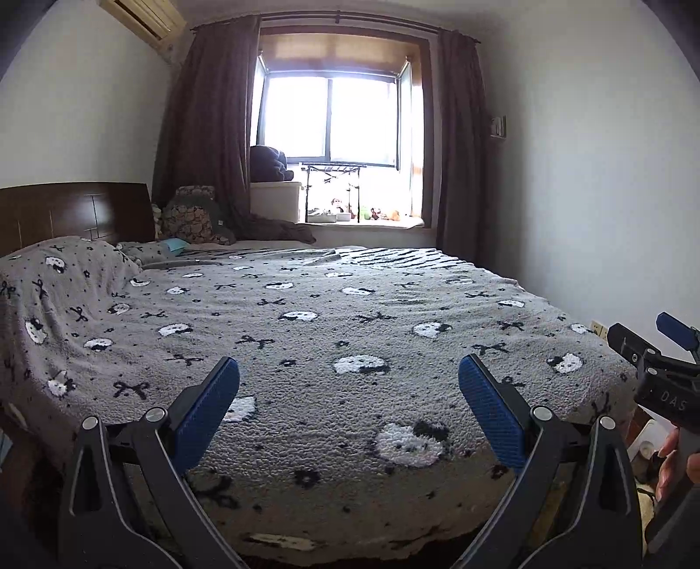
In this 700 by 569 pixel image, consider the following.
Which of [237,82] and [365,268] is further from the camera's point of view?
[237,82]

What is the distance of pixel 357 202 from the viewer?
8.205ft

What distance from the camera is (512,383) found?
36.5 cm

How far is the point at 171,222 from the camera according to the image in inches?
59.63

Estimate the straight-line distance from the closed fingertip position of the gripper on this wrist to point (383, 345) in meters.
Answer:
0.405

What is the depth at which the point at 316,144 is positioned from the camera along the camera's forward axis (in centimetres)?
239.1

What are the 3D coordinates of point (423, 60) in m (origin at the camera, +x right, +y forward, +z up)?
(0.609, 1.643, 1.862)

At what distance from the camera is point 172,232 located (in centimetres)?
152.4

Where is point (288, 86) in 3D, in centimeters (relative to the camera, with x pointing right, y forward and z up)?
(-64.5, 219.8, 201.5)

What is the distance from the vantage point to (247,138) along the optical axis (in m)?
1.603

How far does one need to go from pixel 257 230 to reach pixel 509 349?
66.67 inches

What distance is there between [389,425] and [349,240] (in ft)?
5.604

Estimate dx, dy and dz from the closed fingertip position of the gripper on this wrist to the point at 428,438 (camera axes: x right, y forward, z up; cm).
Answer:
(9.6, 15.2, -15.8)

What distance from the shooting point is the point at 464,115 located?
164.7 centimetres

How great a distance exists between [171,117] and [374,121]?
75.75 inches

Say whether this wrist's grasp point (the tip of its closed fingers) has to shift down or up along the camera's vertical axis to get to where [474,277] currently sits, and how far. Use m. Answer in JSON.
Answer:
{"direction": "up", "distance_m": 0.052}

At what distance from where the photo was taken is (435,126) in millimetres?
1795

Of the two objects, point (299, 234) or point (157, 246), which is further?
point (299, 234)

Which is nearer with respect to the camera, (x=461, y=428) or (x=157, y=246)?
(x=461, y=428)

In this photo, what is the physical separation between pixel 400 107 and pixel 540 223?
1.819 m

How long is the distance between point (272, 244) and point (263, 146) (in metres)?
0.789

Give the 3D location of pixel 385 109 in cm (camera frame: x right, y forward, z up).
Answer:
(36.2, 239.2, 180.3)

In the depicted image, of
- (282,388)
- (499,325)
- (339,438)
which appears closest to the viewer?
(339,438)

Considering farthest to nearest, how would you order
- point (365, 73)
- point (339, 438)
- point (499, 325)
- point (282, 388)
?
point (365, 73), point (499, 325), point (282, 388), point (339, 438)

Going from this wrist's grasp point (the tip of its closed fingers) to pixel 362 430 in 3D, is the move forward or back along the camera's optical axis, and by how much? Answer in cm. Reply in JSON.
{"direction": "forward", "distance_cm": 17.1}

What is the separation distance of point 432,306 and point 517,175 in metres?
1.552

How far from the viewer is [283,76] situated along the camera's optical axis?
2143 millimetres
